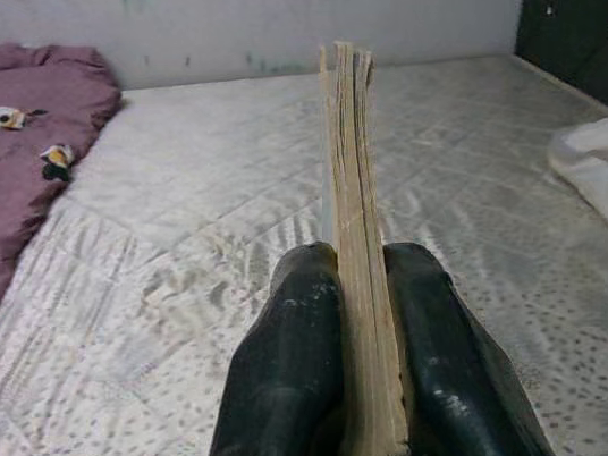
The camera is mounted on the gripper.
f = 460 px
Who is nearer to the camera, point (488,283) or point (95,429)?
point (95,429)
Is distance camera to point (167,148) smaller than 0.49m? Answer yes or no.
no
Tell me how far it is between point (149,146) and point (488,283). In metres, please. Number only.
0.811
